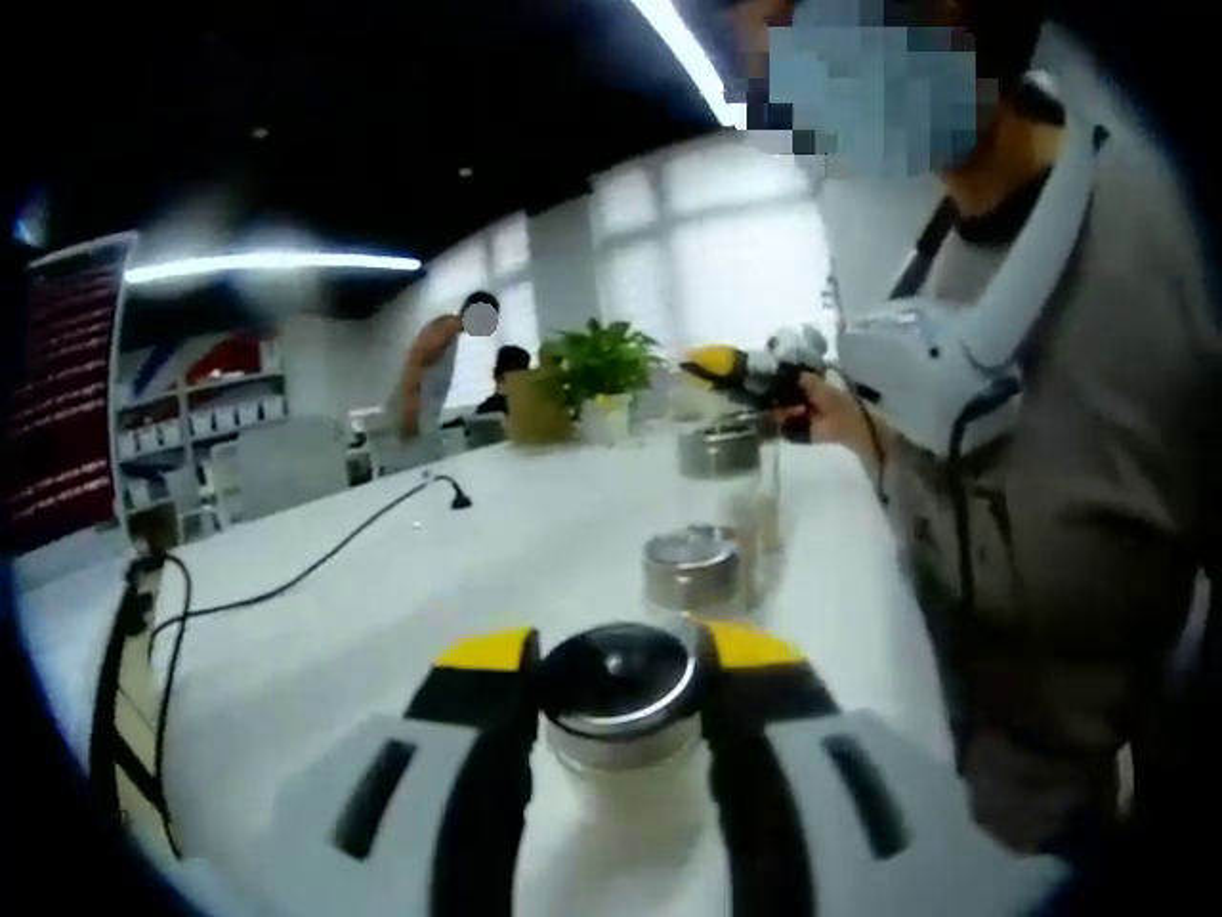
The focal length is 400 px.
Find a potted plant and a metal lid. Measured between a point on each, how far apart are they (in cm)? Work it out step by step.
Potted plant: at (604, 362), depth ≈ 113.2 cm
Metal lid: at (694, 564), depth ≈ 15.3 cm
Offset across the image ≈ 31.8 cm
Depth offset = 113.2 − 15.3 = 97.9 cm
Straight-line distance = √(offset across the image² + depth offset²) = √(31.8² + 97.9²) = 102.9 cm
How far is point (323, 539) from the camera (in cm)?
49.7
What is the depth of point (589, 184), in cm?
275.5
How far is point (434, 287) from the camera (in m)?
3.914
